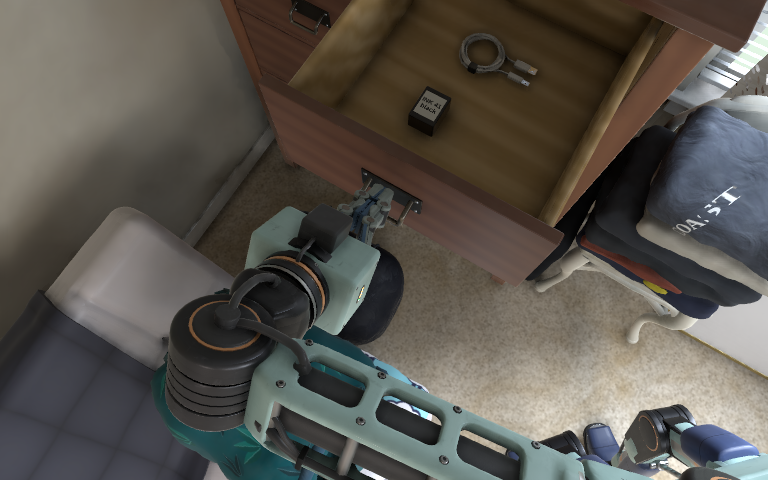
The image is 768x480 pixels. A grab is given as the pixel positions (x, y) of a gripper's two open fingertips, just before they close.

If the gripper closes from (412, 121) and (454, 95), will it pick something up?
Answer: No

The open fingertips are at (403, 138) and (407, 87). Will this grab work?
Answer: No

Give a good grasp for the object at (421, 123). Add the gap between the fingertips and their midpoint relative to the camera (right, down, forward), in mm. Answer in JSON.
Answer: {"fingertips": [[410, 105], [448, 125]], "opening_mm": 64, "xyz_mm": [68, -186, 810]}

